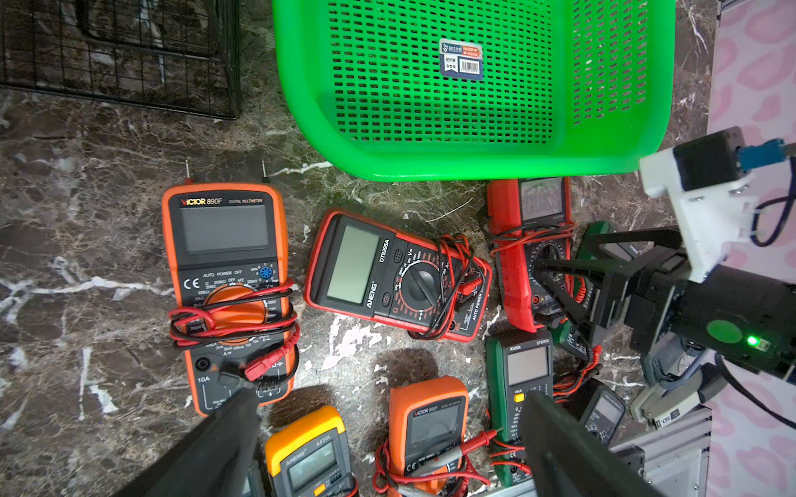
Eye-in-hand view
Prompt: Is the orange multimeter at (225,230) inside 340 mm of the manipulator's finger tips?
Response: yes

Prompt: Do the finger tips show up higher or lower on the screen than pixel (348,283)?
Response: lower

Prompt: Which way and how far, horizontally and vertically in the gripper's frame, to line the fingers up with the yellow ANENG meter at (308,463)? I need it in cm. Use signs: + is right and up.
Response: [-7, -18]

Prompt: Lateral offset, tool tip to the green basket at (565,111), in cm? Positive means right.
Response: 22

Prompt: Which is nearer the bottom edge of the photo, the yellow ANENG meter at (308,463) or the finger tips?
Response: the yellow ANENG meter at (308,463)

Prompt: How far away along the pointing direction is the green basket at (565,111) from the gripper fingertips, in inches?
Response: 12

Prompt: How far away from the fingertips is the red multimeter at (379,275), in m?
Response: 0.16

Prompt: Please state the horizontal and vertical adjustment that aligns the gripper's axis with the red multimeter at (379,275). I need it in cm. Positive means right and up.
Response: [-1, -5]

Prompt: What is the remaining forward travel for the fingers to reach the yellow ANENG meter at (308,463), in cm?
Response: 8

